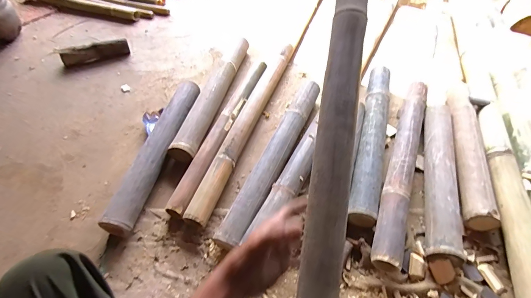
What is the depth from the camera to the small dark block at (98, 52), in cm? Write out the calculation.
Edges: (60, 58), (128, 45)
True span parallel to the image plane ≈ 28.2 cm
Span in pixels = √((128 − 60)² + (58 − 45)²) = 69 px
Focal length ≈ 300 px
Depth = focal length × true span / span in pixels = 300 × 28.2 / 69 = 122.6 cm
